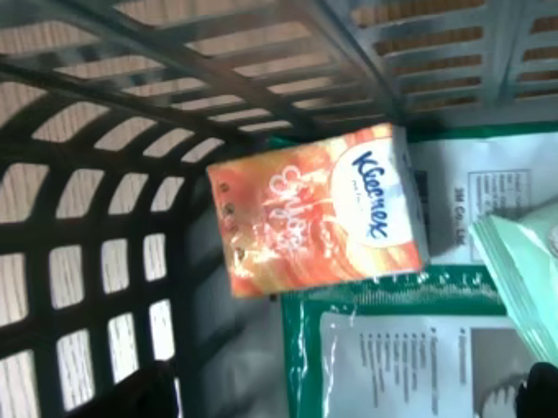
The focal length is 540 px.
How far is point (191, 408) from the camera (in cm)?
23.6
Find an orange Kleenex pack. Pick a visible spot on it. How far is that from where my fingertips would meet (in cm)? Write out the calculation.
Where the fingertips would meet: pixel (339, 394), depth: about 9.5 cm
Orange Kleenex pack: pixel (319, 213), depth: about 18.7 cm
Forward = object depth - fingertip depth = 18.7 - 9.5 = 9.2 cm
Right of the fingertips: about -0.8 cm
Down from the fingertips: about -3.1 cm
Straight-line distance = sqrt(forward^2 + right^2 + down^2) = sqrt(9.2^2 + (-0.8)^2 + (-3.1)^2) = 9.7 cm
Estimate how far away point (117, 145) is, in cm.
17.4
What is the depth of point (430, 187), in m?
0.206
